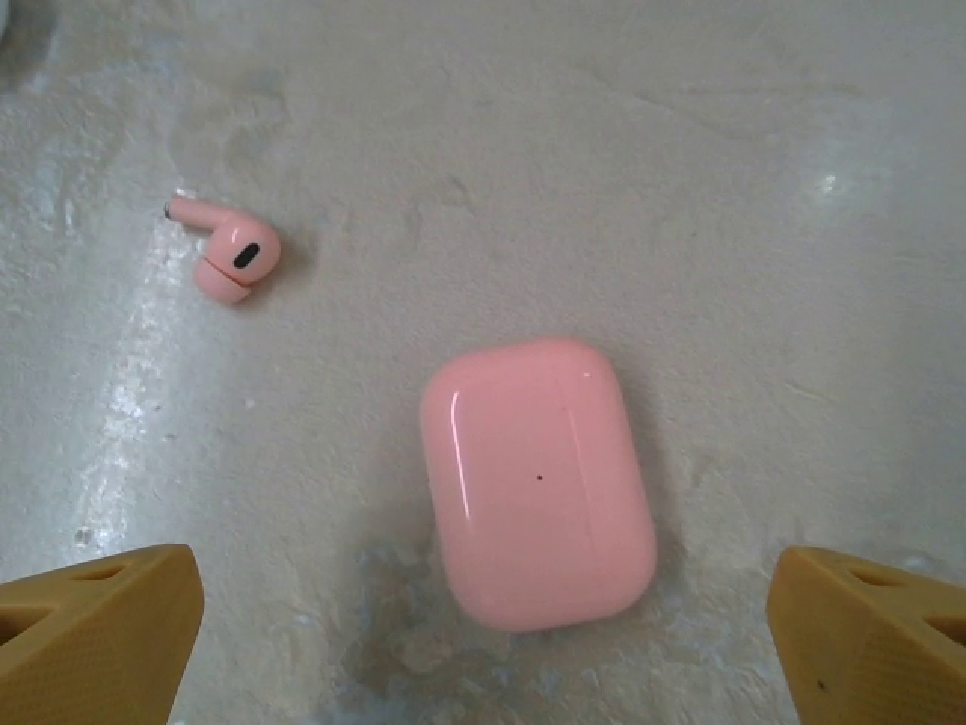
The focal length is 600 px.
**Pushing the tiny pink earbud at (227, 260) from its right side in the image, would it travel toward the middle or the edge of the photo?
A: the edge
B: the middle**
A

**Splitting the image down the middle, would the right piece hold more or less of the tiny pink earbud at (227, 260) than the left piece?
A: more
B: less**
B

